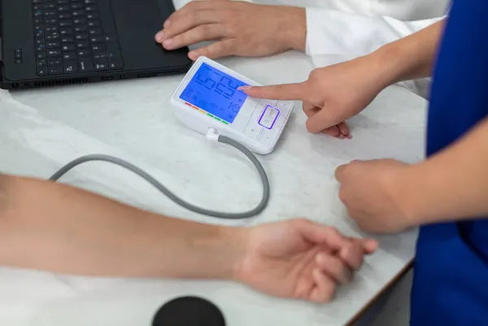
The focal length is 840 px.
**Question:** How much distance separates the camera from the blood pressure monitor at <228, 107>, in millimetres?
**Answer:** Somewhere near 932 millimetres.

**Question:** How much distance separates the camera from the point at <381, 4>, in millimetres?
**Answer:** Somewhere near 1158 millimetres.

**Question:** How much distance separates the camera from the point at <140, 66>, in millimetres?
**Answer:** Somewhere near 978 millimetres.

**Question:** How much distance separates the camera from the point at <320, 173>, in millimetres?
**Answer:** Somewhere near 917 millimetres.

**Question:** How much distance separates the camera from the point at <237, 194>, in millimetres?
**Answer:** Somewhere near 884 millimetres.

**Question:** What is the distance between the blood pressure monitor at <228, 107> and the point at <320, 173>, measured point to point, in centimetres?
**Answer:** roughly 12.5 centimetres

